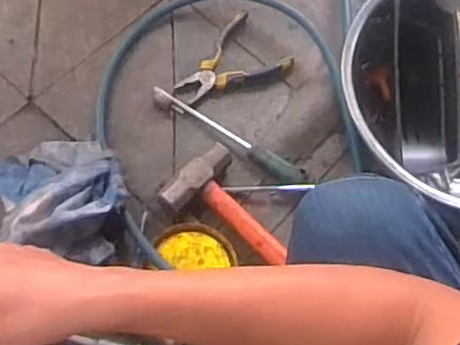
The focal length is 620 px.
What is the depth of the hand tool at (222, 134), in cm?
92.6
